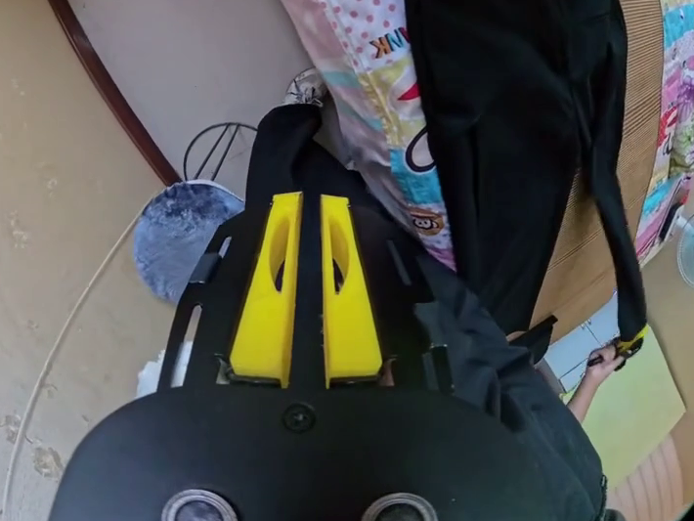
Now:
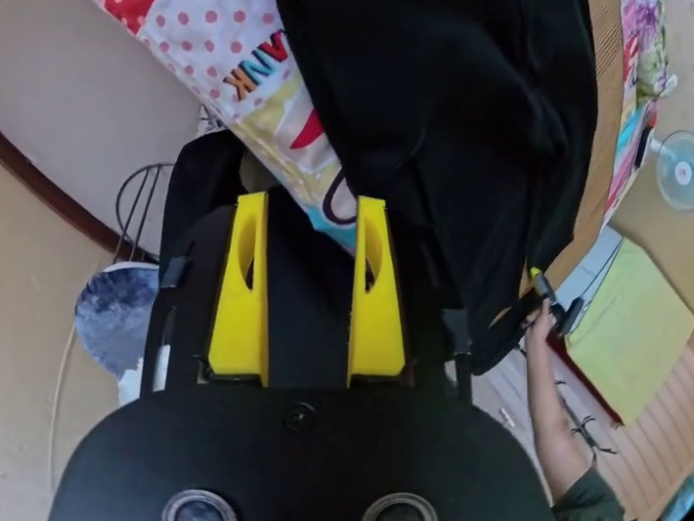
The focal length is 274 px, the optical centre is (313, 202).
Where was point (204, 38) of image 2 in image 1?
[368, 13]
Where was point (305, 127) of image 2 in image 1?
[412, 87]
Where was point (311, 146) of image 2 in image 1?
[412, 101]
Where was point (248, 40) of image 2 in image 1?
[394, 22]
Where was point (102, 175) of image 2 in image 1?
[184, 120]
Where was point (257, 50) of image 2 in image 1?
[397, 30]
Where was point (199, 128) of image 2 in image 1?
[286, 99]
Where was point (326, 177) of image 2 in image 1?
[416, 127]
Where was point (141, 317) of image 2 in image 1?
[205, 230]
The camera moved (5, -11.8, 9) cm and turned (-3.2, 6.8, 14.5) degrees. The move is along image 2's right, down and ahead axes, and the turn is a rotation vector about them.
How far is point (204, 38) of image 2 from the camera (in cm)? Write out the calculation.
Match in image 1: (368, 13)
Lens distortion: too large to triangulate
Depth ≈ 16.5 cm
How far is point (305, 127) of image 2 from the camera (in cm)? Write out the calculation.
Match in image 1: (412, 87)
Lens distortion: too large to triangulate
Depth ≈ 21.5 cm
